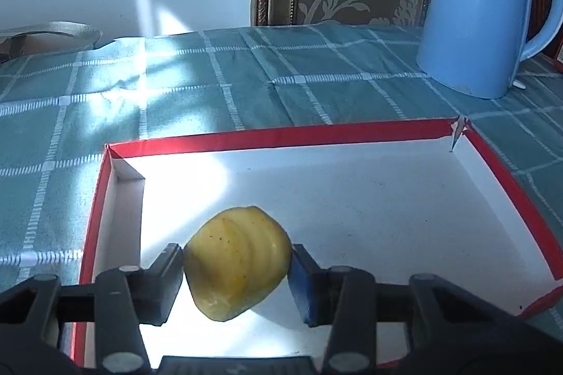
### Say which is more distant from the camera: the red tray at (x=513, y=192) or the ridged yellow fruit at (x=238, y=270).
Probably the red tray.

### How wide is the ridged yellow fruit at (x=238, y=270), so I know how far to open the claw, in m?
That'd be about 0.044 m.

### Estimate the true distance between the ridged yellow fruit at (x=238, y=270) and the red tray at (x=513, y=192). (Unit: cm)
~25.2 cm

